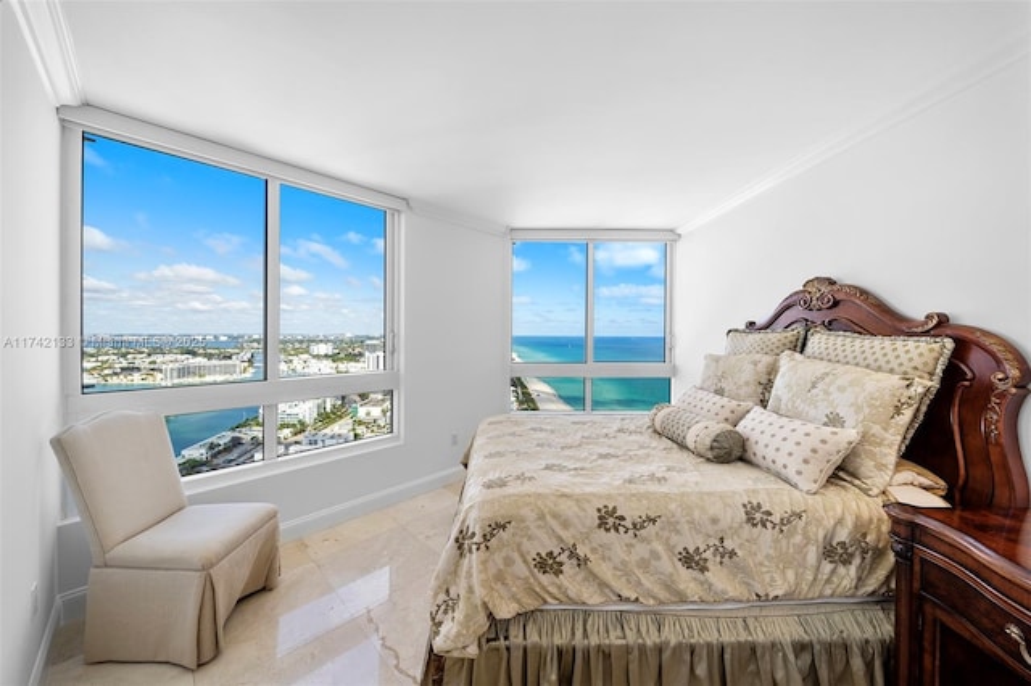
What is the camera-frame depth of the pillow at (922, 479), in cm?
157.4
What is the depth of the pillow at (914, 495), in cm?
151.4
